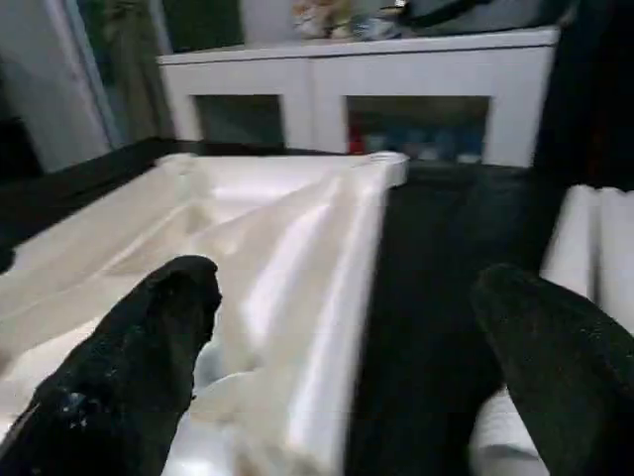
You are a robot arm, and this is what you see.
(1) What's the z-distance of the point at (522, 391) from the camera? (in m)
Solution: 0.081 metres
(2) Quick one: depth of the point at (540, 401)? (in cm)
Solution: 7.6 centimetres
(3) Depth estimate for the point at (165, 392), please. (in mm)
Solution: 71 millimetres
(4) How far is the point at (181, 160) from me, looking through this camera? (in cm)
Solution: 51.7 centimetres
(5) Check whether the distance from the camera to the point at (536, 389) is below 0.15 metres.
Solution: Yes
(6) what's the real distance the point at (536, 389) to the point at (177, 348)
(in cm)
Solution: 7.2 centimetres
